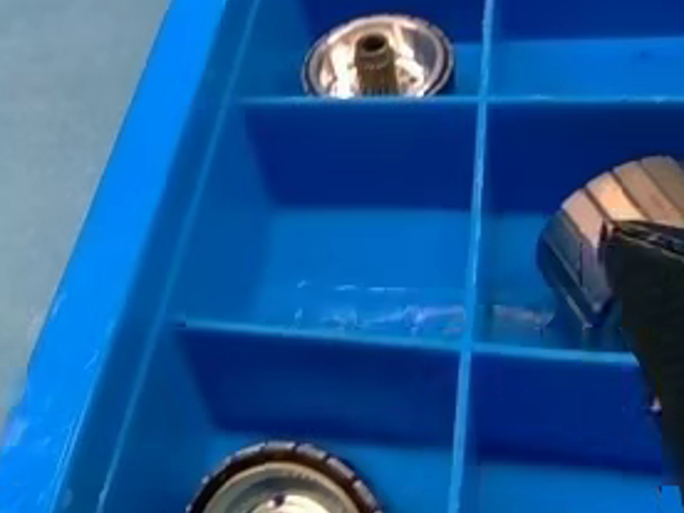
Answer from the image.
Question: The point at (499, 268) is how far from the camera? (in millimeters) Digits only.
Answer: 211

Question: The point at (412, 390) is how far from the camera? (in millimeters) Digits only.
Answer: 182

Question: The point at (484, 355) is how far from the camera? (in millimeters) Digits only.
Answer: 170

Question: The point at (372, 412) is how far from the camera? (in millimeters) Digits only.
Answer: 188

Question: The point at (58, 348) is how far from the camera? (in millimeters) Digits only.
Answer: 157

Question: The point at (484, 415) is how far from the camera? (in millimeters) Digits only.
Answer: 181

